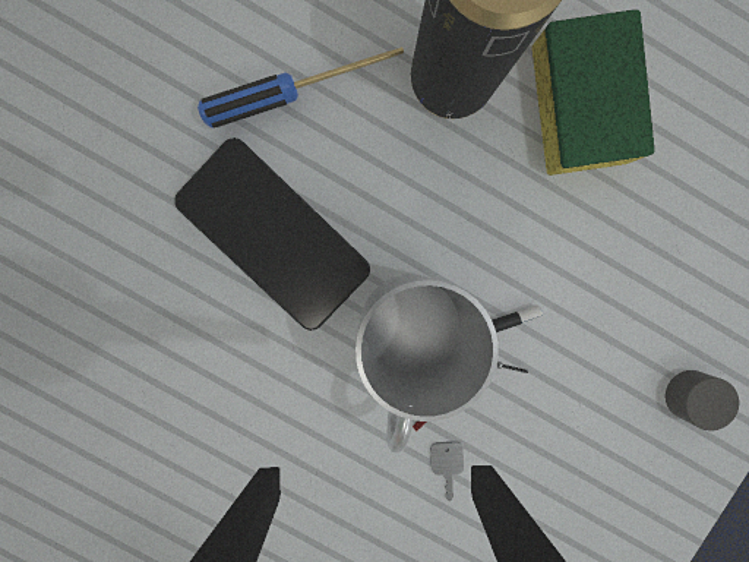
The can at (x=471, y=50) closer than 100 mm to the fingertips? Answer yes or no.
no
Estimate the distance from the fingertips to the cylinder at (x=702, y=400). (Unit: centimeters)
29.7 cm
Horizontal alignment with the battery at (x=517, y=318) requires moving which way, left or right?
right
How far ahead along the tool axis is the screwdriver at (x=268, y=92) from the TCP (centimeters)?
15.8 cm
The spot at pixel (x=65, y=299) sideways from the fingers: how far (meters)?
0.246 m left
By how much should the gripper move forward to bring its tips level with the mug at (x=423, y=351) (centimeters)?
17.2 cm
